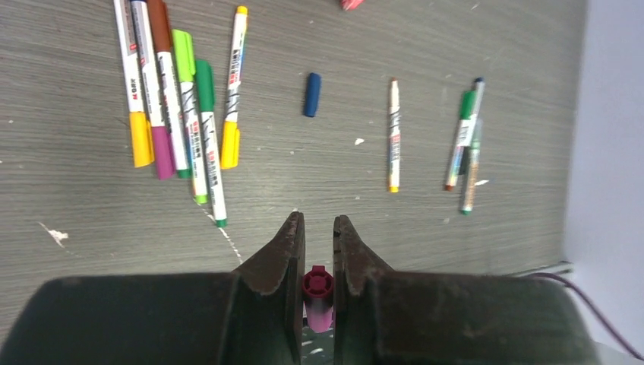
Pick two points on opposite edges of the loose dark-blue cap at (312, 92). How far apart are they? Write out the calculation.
Actual size ≈ 4.3 cm
Endpoints: (310, 117), (315, 73)
Apparent size = √((315 - 310)² + (117 - 73)²) = 44 px
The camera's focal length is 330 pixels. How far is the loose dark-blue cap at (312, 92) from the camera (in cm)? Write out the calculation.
Depth = focal length × actual size / apparent size = 330 × 4.3 / 44 = 32.2 cm
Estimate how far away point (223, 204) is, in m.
0.285
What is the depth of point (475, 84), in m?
0.456
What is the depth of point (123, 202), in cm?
25.4
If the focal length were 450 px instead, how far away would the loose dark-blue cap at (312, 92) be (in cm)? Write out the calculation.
Depth = focal length × actual size / apparent size = 450 × 4.3 / 44 = 44.0 cm
